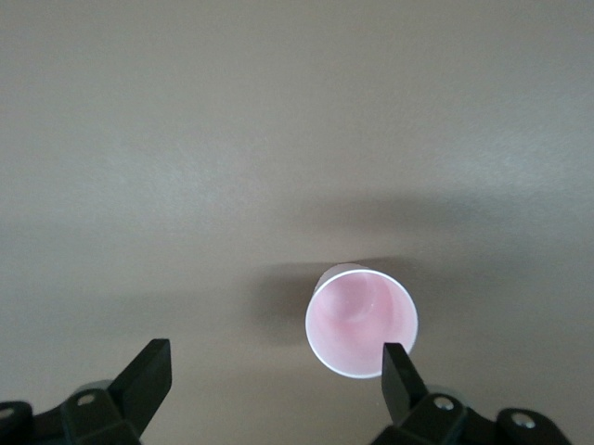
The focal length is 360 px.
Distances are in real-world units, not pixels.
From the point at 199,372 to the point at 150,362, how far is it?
8.80 inches

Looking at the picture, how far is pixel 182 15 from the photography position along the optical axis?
12.08 inches

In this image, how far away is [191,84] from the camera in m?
0.31

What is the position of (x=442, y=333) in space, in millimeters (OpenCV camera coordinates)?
(132, 99, 332)

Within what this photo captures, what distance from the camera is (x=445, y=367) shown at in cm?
33.4

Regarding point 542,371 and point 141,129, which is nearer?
point 141,129

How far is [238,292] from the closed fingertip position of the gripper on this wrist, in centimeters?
16.9

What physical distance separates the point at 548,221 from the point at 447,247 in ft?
0.31

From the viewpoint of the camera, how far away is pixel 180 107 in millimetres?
313

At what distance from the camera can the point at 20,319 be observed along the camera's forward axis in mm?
328

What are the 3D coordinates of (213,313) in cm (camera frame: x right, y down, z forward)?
(-7.9, 8.0, 32.8)

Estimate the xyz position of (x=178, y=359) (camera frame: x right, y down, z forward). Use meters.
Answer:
(-0.112, 0.123, 0.332)

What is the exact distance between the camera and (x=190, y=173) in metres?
0.32

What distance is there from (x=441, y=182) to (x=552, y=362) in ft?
0.66

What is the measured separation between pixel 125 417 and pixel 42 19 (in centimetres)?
35.0

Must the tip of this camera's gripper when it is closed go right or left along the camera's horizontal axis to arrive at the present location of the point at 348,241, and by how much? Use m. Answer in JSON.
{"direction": "right", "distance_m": 0.054}

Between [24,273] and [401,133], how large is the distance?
362 mm

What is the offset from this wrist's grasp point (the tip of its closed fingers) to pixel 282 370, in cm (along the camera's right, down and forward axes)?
(-0.6, 7.2, 16.9)

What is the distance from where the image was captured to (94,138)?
315mm

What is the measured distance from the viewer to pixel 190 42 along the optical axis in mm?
309

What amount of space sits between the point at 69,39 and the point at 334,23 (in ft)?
0.75

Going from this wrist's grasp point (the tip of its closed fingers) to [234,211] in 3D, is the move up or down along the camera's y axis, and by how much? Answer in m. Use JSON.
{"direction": "up", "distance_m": 0.075}

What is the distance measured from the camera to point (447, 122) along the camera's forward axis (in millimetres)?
316
